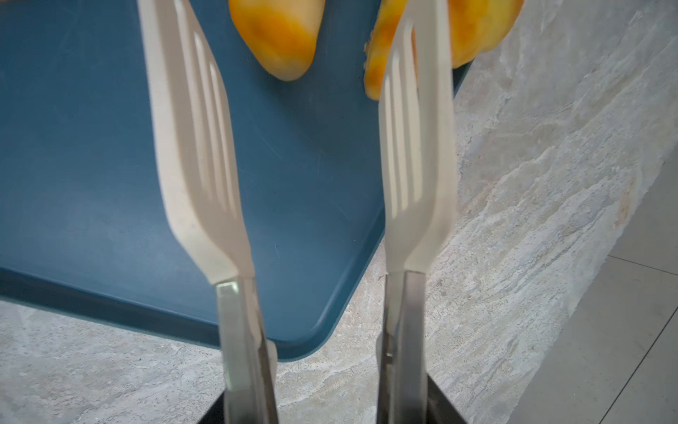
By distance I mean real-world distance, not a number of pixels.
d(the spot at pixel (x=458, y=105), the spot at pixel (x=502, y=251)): 6 inches
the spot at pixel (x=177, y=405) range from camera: 7 inches
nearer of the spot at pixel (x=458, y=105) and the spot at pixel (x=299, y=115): The spot at pixel (x=299, y=115)
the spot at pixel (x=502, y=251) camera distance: 9 inches
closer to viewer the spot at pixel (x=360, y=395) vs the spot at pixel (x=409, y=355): The spot at pixel (x=409, y=355)
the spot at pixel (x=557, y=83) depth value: 8 inches
